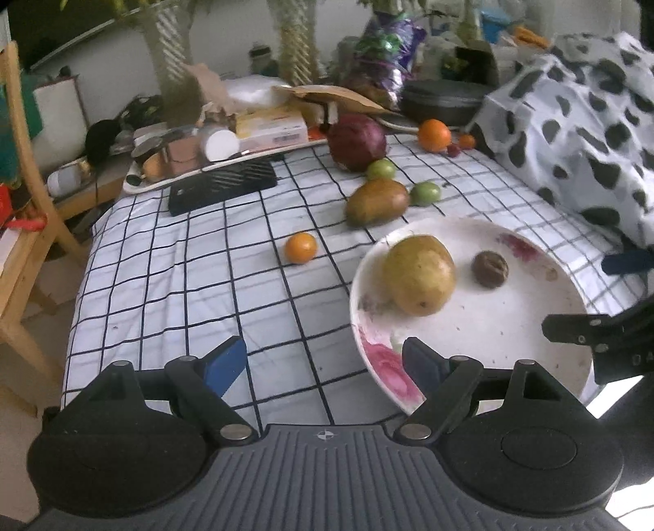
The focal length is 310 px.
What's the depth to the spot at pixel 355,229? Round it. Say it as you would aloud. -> thirty-one centimetres
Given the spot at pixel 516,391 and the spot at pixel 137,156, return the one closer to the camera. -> the spot at pixel 516,391
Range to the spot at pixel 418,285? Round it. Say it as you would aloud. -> nineteen centimetres
